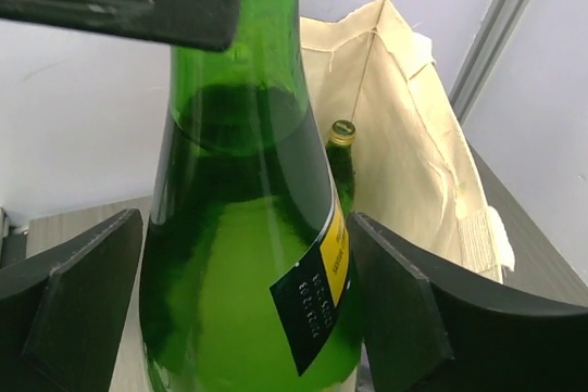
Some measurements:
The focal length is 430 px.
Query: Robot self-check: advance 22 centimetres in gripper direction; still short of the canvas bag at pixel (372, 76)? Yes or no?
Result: yes
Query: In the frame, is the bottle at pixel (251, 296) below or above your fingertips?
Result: below
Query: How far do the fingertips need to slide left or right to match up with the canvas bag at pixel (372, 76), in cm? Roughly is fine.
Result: 13 centimetres to the right
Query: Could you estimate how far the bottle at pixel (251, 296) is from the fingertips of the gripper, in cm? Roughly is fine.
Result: 5 centimetres
